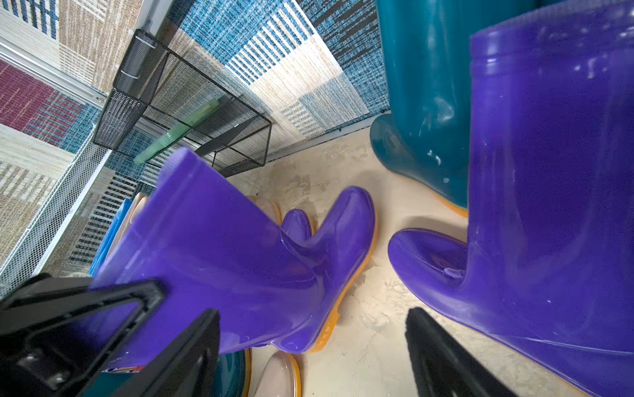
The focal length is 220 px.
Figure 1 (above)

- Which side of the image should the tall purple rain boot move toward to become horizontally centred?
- Right.
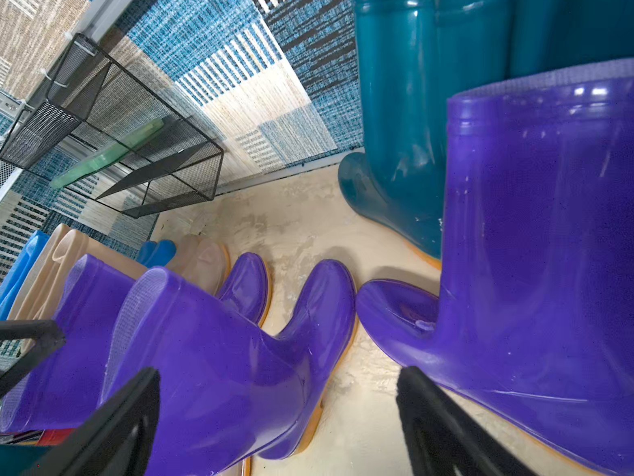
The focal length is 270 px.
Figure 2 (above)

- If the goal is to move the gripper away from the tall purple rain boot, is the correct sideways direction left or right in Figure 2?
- Left.
